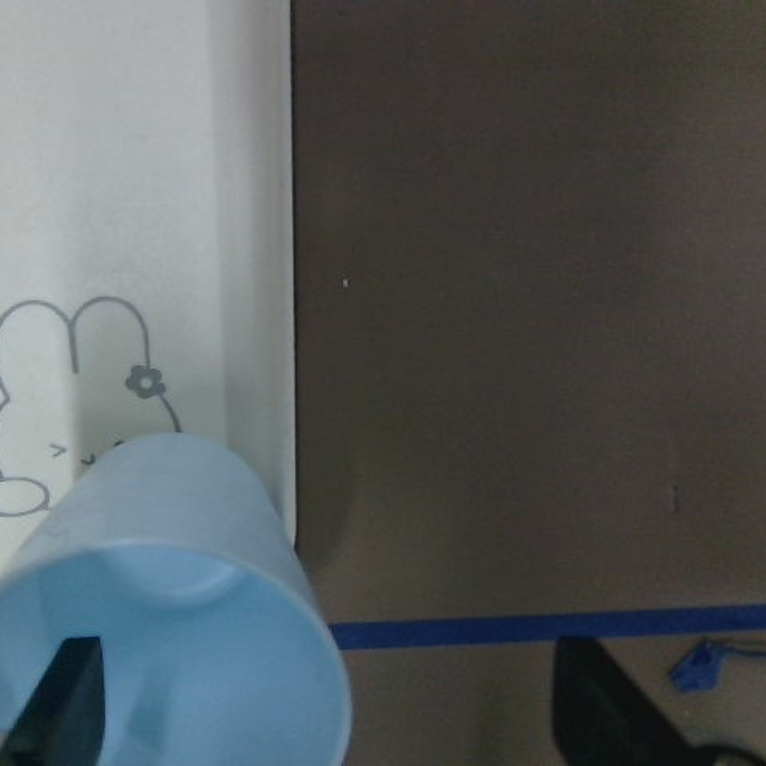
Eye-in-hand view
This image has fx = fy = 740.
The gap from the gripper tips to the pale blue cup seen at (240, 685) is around 34 mm.
